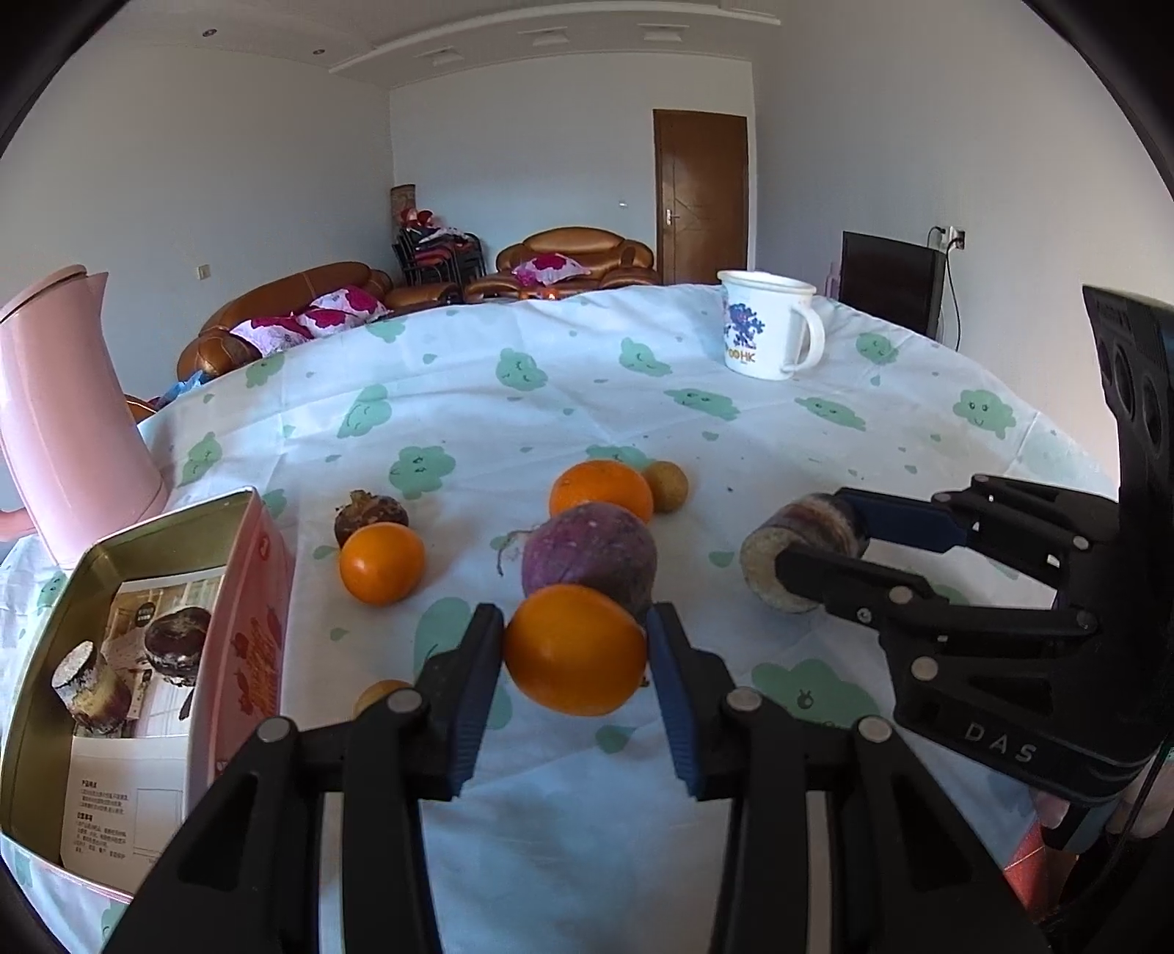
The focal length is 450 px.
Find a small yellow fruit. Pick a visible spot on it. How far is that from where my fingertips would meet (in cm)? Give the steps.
Where the fingertips would meet: pixel (573, 619), depth ≈ 13.1 cm
Small yellow fruit: pixel (665, 484), depth ≈ 22.2 cm
Ahead = object depth − fingertip depth = 22.2 − 13.1 = 9.1 cm
Right of the fingertips ≈ 4.6 cm
Down from the fingertips ≈ -4.3 cm
Total distance = √(ahead² + right² + down²) = √(9.1² + 4.6² + (-4.3)²) = 11.1 cm
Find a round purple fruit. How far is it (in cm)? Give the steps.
Pixel: (591, 554)
Edges: (524, 541), (657, 569)
Size in pixels = √((657 − 524)² + (569 − 541)²) = 136 px
Real size ≈ 4.6 cm
Depth = focal length × real size ÷ size in pixels = 450 × 4.6 ÷ 136 = 15.2 cm
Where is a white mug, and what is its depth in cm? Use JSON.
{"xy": [767, 334], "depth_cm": 36.4}
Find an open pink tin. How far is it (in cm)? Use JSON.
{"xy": [243, 632], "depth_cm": 13.0}
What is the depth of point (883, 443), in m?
0.288
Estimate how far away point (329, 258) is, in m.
2.844
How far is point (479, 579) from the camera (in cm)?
19.5
